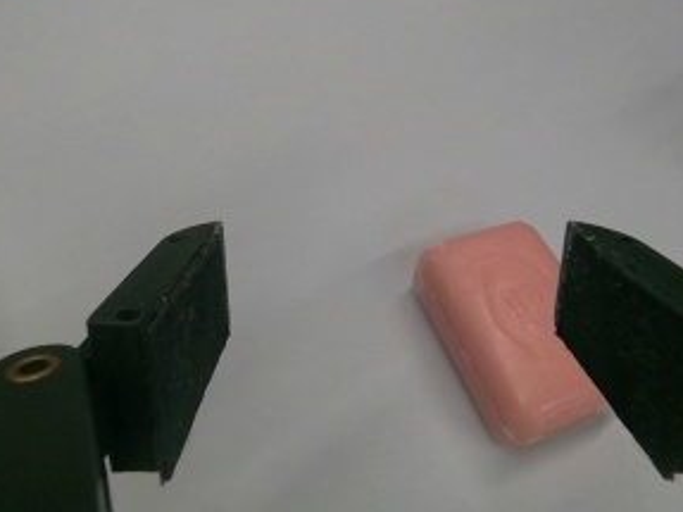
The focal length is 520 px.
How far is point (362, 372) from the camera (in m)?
0.19
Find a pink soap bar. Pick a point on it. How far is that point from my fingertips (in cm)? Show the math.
Where the fingertips would meet: pixel (382, 260), depth ~ 11.4 cm
Pink soap bar: pixel (486, 275), depth ~ 19.2 cm
Forward = object depth - fingertip depth = 19.2 - 11.4 = 7.8 cm
Right of the fingertips ~ 4.5 cm
Down from the fingertips ~ 1.0 cm
Distance = sqrt(forward**2 + right**2 + down**2) = sqrt(7.8**2 + 4.5**2 + 1.0**2) = 9.1 cm
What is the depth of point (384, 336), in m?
0.20
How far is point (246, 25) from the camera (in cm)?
32.4
